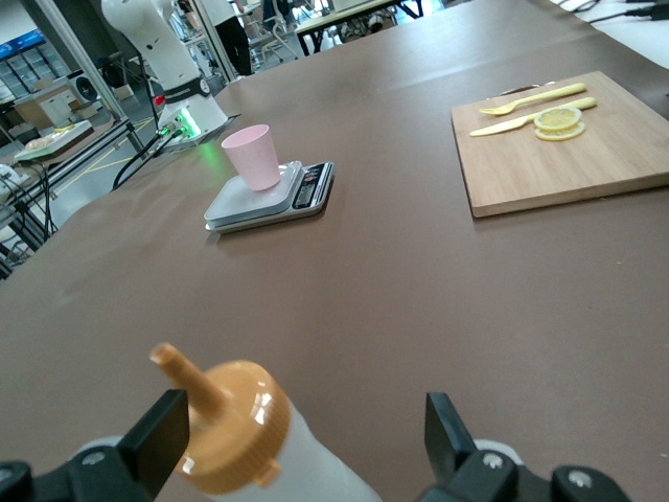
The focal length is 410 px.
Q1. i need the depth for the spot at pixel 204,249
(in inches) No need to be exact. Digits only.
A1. 25

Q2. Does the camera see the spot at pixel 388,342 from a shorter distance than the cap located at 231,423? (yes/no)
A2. no

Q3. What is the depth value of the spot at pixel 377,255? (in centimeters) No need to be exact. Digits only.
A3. 48

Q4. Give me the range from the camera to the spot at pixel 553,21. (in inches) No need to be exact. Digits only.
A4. 39

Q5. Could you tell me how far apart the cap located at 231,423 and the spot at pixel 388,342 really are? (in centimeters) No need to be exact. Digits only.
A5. 24

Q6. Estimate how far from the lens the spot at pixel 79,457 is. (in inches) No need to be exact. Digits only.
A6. 4

